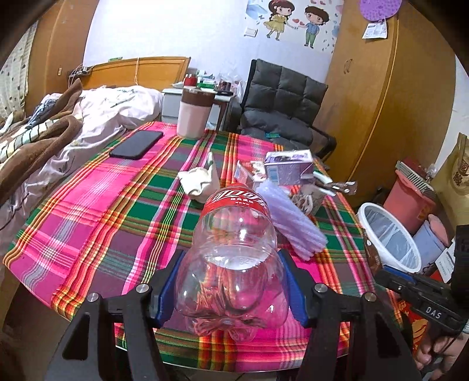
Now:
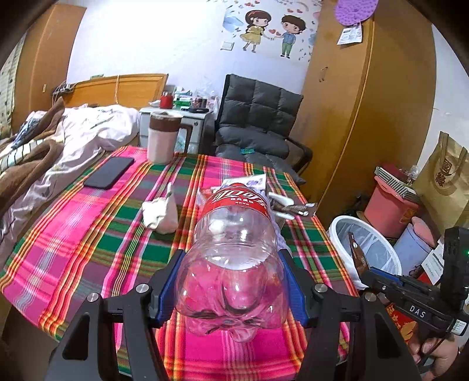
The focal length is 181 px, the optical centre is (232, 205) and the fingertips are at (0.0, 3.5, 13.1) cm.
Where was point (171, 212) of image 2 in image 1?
[215, 180]
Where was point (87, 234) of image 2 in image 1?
[116, 202]
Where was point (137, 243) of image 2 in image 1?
[175, 212]
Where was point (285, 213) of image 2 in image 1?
[326, 189]
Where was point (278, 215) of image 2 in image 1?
[320, 191]
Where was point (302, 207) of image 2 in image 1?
[343, 184]
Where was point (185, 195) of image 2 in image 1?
[221, 168]
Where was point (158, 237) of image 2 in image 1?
[198, 207]
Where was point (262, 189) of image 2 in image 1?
[309, 162]
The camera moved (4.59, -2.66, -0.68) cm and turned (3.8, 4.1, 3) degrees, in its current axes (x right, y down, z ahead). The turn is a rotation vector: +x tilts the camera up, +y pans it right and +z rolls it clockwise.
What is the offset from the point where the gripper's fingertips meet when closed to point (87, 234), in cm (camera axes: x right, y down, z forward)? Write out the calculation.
In image 1: (116, 202)
Lens distortion: too large to triangulate
Depth ≈ 20.7 cm
Right of the camera ≈ -22.2 cm
Down from the camera ≈ 4.5 cm
From the fingertips = (right, down, depth) − fingertips = (-22.2, 4.5, 20.7) − (0.0, 3.5, 13.1) = (-22.2, 1.0, 7.6) cm
Between the fingers? no
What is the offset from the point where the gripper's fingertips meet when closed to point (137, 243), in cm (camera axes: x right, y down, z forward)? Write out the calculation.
In image 1: (175, 212)
Lens distortion: too large to triangulate
Depth ≈ 22.9 cm
Right of the camera ≈ -13.6 cm
Down from the camera ≈ 5.5 cm
From the fingertips = (right, down, depth) − fingertips = (-13.6, 5.5, 22.9) − (0.0, 3.5, 13.1) = (-13.6, 2.0, 9.8) cm
Between the fingers? no
